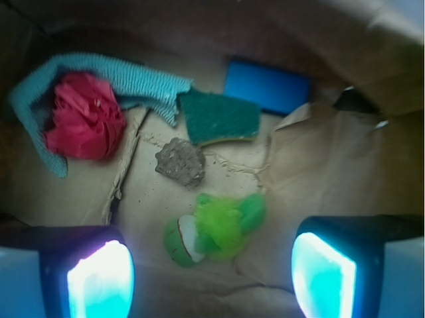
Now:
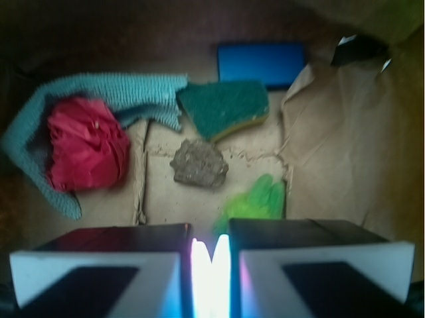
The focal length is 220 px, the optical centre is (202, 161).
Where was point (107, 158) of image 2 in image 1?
[99, 137]
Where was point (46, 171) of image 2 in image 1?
[44, 131]
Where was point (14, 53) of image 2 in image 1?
[41, 14]
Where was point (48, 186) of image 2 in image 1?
[43, 144]
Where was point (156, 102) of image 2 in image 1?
[157, 98]
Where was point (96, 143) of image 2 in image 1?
[93, 120]
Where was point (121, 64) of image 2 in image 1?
[138, 48]
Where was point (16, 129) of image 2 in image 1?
[26, 88]
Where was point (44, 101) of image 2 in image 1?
[56, 70]
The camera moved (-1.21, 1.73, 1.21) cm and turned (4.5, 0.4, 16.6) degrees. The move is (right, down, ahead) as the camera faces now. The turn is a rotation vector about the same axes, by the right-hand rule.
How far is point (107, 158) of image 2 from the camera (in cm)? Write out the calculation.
In image 1: (99, 137)
Lens distortion: small
Corrected for the turn = (99, 137) rotated by (-4.5, -0.4, -16.6) degrees = (97, 185)
Parallax in y = 185 - 158 = 27 px
Pixels from centre = 185 - 161 = 24 px
Depth = (focal length * move down - pixels from centre * move ahead) / parallax = (220 * 1.73 - 24 * 1.21) / 27 = (380.6 - 29.04) / 27 = 351.56 / 27 = 13.0 cm
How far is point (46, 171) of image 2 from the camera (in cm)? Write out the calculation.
In image 1: (44, 131)
Lens distortion: too large to triangulate
Estimated depth ~ 13.9 cm
